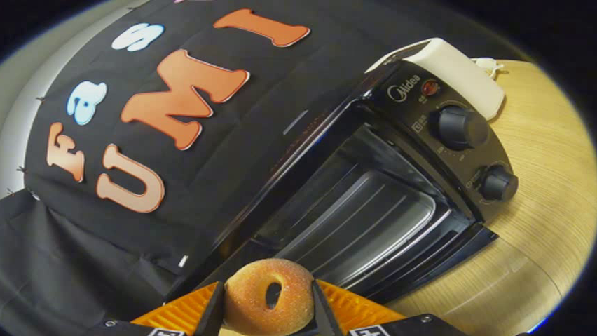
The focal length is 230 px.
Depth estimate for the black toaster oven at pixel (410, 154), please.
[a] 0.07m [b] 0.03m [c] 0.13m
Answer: [c]
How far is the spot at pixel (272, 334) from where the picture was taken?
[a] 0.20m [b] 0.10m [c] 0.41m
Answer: [b]
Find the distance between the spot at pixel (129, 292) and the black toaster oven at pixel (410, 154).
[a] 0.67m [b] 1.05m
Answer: [b]
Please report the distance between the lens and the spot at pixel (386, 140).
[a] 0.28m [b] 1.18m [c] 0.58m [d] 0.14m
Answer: [d]
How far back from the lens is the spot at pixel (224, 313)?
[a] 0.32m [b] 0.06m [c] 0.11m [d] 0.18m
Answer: [c]
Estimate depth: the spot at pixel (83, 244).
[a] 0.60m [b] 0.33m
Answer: [a]
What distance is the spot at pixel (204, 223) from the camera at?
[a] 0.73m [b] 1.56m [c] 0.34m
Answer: [a]
